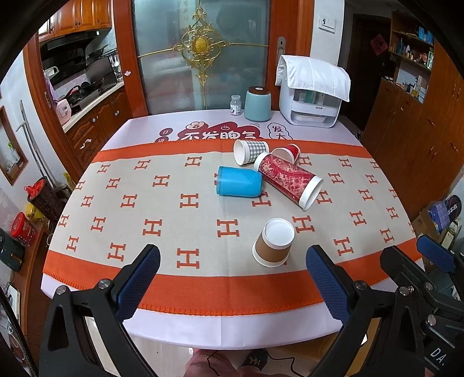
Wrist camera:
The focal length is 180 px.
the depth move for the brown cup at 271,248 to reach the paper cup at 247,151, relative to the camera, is farther
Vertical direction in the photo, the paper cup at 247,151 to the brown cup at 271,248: down.
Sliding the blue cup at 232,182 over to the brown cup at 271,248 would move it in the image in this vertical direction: down.
